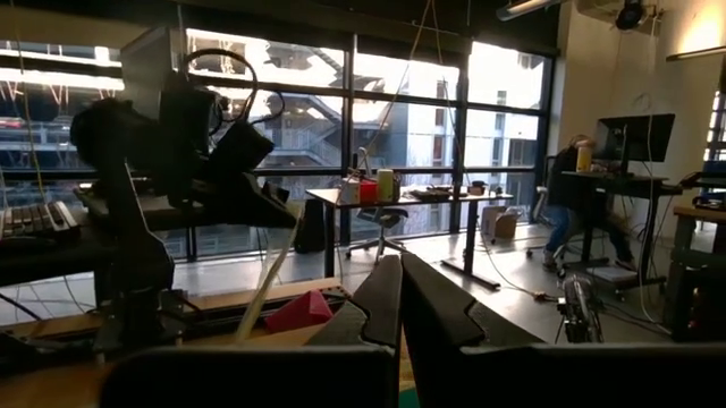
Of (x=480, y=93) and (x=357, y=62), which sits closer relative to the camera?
(x=357, y=62)

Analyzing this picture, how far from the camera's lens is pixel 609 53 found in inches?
180.59

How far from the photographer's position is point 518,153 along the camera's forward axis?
4.887 meters

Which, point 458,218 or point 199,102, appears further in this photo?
point 458,218

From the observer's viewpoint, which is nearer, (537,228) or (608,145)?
(608,145)

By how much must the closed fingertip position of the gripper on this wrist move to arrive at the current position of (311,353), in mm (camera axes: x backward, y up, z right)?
(74, 4, -16)

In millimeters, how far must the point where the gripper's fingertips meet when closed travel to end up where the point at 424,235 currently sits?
4335

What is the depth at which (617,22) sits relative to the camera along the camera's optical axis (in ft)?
14.390

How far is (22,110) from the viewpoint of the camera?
8.848 feet

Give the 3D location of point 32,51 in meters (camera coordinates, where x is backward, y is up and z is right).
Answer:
(-2.662, 1.107, -2.479)

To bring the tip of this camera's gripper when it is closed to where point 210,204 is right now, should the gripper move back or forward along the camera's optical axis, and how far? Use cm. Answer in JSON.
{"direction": "forward", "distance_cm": 28.6}

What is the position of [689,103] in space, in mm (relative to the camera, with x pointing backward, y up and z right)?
(-3999, 1091, 3499)

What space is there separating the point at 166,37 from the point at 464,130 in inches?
151.01

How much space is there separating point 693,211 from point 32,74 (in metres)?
4.691

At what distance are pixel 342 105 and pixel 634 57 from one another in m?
3.667

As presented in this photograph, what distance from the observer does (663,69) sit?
4185mm

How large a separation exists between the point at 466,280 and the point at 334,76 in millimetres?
2281

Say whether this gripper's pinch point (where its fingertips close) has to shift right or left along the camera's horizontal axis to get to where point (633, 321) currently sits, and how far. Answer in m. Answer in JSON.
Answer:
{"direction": "right", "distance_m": 1.850}

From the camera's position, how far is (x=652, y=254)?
3.003 meters

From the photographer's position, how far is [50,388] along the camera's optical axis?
0.490 m

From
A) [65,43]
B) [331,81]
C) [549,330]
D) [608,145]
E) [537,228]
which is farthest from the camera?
[537,228]

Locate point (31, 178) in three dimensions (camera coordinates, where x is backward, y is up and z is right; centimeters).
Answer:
(-276.8, 18.5, -259.0)

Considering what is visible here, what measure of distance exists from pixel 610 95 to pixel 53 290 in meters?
5.942

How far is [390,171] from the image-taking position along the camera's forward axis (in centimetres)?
258.0

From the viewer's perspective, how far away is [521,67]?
458.7 cm

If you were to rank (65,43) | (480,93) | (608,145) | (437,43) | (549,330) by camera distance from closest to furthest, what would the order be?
1. (549,330)
2. (65,43)
3. (608,145)
4. (437,43)
5. (480,93)

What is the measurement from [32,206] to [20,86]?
7.579 ft
